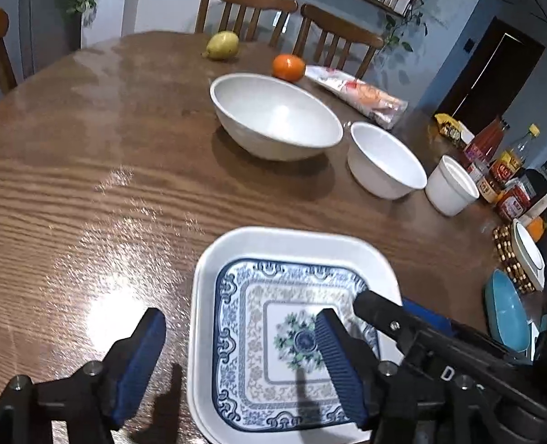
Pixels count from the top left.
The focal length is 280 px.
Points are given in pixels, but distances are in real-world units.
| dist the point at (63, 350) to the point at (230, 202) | 7 inches |
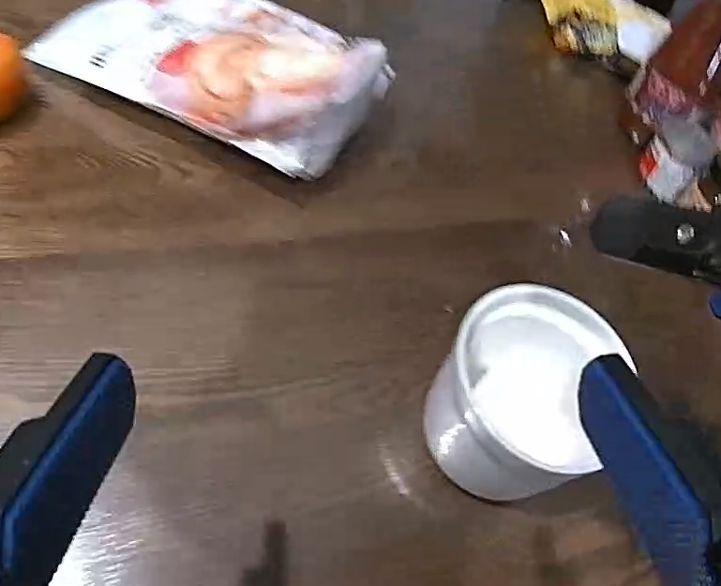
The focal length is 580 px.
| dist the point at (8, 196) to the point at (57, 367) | 4 inches |
